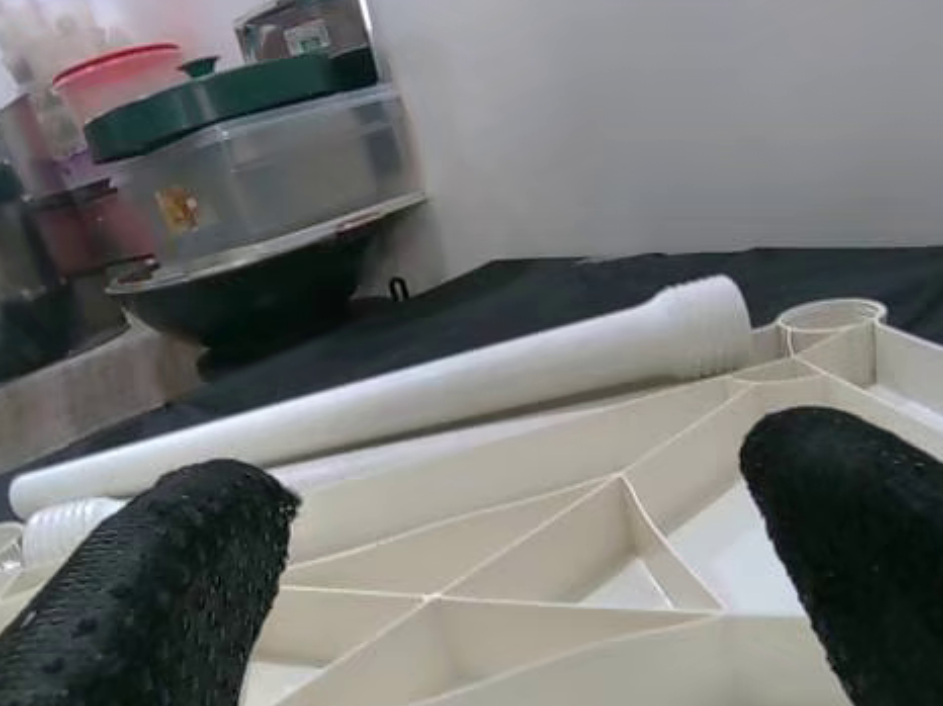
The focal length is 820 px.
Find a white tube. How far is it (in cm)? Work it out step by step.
Position in the image: (691, 332)
Edges: (15, 480), (747, 318)
Size in the image = sqrt((747 - 15)^2 + (480 - 318)^2) = 750 px
Actual size: about 39.6 cm
Depth = focal length * actual size / size in the image = 820 * 39.6 / 750 = 43.3 cm
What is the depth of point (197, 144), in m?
0.879
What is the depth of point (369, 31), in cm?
97.5
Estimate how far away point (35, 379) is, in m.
1.041
